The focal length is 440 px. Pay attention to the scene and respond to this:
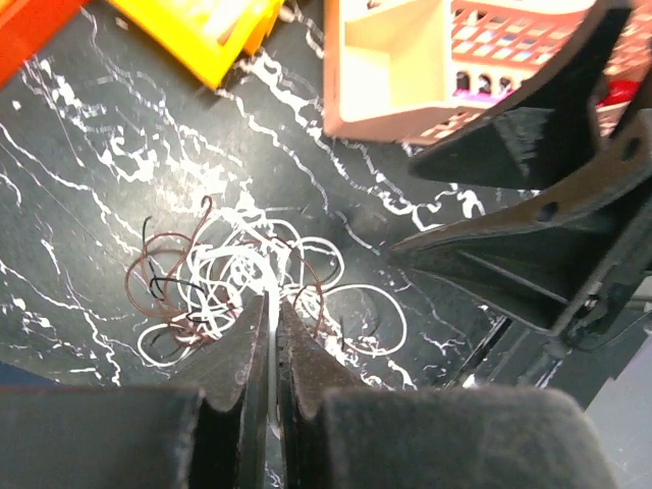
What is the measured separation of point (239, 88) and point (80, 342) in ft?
0.777

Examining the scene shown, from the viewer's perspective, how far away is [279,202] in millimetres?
366

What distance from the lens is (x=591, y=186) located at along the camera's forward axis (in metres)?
0.156

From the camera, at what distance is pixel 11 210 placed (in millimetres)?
297

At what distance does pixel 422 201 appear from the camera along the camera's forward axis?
411 millimetres

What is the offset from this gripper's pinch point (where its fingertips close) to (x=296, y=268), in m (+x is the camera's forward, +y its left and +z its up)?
(0.219, 0.006, -0.001)

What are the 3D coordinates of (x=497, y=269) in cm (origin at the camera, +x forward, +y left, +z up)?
(20.1, -7.4, -1.1)

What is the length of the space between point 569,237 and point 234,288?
24.0 cm

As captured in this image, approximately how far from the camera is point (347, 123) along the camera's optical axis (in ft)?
1.153

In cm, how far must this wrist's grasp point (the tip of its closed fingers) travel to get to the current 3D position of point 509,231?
9.9

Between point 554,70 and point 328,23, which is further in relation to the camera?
point 328,23

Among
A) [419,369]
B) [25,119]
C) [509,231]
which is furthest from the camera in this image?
[419,369]

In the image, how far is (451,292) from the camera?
0.416m

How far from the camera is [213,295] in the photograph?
13.50 inches

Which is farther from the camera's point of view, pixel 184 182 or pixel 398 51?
pixel 398 51

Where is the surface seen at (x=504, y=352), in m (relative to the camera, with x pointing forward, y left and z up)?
(0.431, -0.167, -0.102)

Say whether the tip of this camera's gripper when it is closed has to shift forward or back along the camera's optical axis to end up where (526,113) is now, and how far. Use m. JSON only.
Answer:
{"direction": "forward", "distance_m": 0.081}

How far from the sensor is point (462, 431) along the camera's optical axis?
0.032 m

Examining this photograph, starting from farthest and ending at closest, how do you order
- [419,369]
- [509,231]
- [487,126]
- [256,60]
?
[419,369] > [256,60] > [487,126] > [509,231]

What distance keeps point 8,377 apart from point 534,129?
353 mm

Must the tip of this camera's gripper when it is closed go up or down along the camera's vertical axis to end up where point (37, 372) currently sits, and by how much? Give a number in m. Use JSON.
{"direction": "down", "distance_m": 0.074}

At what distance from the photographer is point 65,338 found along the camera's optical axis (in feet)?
0.999

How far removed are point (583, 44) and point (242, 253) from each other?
0.251 metres

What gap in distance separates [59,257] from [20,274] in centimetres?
2.9

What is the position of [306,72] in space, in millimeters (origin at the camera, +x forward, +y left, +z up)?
(381, 18, 148)

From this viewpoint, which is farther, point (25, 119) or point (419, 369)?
point (419, 369)

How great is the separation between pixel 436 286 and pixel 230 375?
0.352 meters
